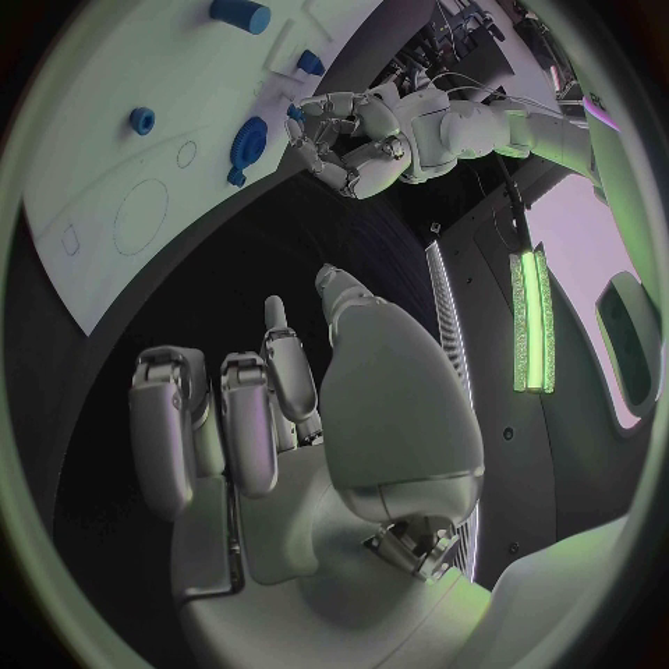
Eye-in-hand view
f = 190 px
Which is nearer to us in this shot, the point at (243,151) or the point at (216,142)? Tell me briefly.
The point at (216,142), I think.
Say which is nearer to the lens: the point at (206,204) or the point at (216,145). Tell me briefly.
The point at (216,145), I think.
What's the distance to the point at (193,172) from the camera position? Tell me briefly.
The depth is 137 mm.
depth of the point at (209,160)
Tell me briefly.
It's 149 mm away.
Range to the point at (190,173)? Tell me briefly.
135 mm from the camera.
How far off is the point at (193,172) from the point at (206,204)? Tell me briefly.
Best guess: 54 mm.
